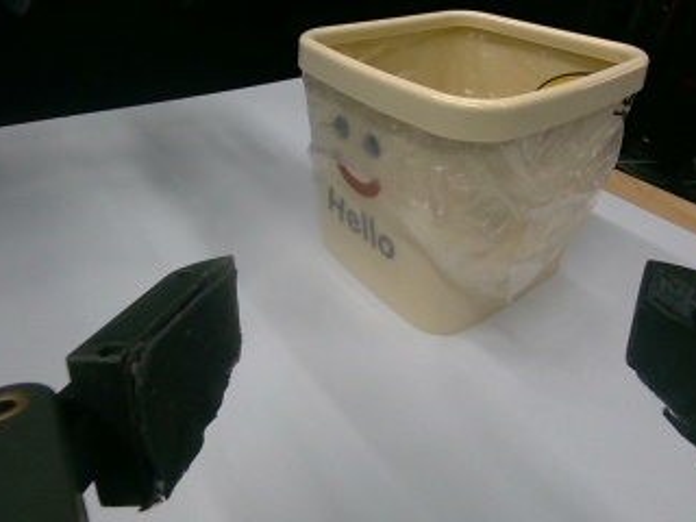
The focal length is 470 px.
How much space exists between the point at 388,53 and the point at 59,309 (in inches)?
10.56

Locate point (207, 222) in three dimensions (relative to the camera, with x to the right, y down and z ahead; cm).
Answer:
(-10.9, -3.0, 38.2)

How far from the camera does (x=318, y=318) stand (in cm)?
29.9

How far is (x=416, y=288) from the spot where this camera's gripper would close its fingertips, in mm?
166

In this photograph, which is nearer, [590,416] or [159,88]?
[590,416]

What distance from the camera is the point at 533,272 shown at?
271 mm

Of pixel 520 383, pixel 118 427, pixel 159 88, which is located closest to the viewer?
pixel 118 427

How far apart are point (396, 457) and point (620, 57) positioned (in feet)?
0.838

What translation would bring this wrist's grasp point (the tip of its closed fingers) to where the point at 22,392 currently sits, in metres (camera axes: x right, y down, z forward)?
(-0.060, 0.011, -0.047)

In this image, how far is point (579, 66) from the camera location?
28.6cm

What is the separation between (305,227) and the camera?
381mm

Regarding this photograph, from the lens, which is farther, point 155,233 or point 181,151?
point 181,151

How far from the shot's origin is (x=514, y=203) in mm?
229

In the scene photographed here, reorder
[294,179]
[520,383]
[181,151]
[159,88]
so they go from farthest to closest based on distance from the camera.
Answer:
[159,88] > [181,151] > [294,179] > [520,383]

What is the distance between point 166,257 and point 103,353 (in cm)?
29.9

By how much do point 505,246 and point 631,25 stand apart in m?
1.712

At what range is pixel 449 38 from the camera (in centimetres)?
34.6

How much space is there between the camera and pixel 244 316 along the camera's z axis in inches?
11.91

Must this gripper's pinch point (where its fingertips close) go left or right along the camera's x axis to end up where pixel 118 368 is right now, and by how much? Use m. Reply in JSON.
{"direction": "left", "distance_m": 0.047}

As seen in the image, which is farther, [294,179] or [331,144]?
[294,179]

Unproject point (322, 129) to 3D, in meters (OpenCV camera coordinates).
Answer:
(-0.014, -0.080, 0.289)

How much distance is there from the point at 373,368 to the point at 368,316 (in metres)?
0.042

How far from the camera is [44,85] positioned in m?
0.559

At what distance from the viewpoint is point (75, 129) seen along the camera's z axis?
51.9 centimetres

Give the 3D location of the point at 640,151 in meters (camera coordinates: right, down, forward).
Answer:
(1.026, -0.385, 1.571)

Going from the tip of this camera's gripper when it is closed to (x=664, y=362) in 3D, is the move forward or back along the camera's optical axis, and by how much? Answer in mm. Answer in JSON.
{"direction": "back", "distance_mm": 34}

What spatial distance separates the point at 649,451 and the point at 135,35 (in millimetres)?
660
